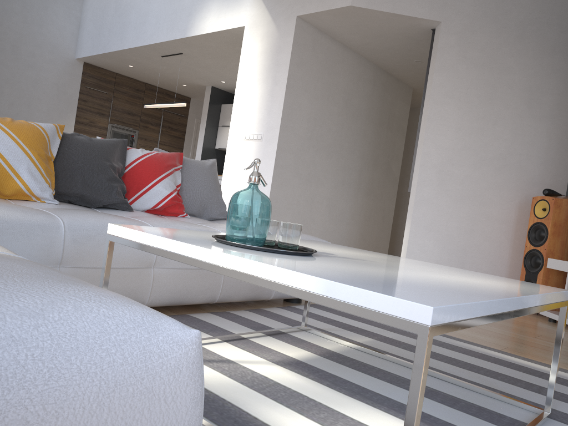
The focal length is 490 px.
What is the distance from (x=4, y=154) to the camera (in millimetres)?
2224

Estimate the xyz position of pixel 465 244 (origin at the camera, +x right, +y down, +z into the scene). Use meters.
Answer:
(1.70, 0.29, 4.59)

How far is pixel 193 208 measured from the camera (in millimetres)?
3102

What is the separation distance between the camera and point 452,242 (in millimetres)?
4584

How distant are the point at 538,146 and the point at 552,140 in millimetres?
153

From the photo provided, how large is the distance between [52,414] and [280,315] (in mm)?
2158

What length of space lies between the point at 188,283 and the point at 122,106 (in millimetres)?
7317

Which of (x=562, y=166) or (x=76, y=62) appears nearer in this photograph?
(x=562, y=166)

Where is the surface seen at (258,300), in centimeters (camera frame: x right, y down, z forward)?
(-15, 53, 297)

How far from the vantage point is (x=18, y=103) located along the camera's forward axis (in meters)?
7.53

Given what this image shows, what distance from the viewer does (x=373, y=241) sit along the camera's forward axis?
6521mm

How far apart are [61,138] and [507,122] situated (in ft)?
12.7

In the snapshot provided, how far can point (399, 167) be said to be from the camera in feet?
22.3

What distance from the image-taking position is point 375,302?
0.91 m

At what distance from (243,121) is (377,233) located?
2.48 m

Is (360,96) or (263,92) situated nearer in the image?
(263,92)

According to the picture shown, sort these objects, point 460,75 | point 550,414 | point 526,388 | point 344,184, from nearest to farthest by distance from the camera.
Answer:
1. point 550,414
2. point 526,388
3. point 460,75
4. point 344,184

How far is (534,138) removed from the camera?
182 inches

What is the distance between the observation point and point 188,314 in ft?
7.64

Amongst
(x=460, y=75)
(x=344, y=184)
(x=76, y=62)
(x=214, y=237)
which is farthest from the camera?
(x=76, y=62)

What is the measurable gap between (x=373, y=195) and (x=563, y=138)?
234 centimetres

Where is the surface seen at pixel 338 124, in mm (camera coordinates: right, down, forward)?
(621, -1015, 5646)

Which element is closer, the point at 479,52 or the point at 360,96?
the point at 479,52
